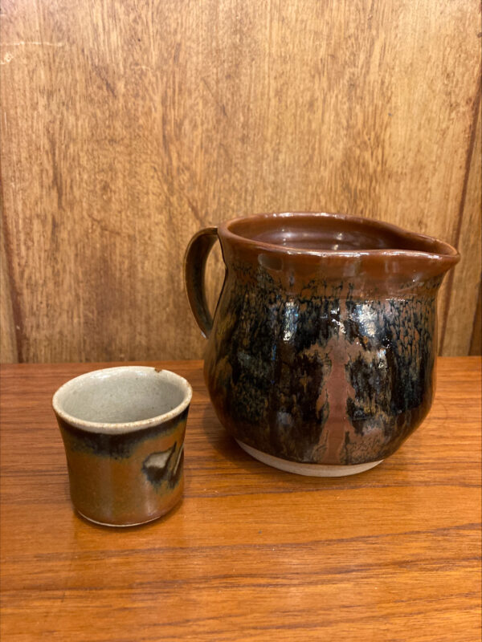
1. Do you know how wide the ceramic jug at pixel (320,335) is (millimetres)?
Best guess: 130 mm.
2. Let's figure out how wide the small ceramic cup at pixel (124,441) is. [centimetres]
Roughly 5.6 cm.
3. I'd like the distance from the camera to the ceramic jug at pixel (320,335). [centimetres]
That's 41.4 cm.
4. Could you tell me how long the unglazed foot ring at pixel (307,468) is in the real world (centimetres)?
7.4 cm or so.
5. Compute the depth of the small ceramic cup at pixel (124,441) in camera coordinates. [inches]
Approximately 15.4 in.
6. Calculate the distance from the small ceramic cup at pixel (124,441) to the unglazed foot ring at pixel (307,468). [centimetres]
It comes to 10.8 cm.
